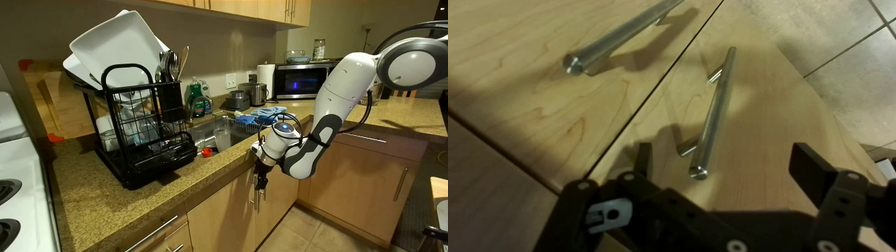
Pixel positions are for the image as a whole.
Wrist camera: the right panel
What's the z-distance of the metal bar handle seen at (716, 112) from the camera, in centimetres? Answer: ~19.2 centimetres
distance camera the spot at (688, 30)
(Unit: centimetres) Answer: ~32.8 centimetres
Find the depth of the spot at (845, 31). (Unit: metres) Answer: ~0.675 metres
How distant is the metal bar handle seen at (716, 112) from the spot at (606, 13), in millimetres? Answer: ~130 millimetres
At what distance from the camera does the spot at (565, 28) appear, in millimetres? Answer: ~181 millimetres
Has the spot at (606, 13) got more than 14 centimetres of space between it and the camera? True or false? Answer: true
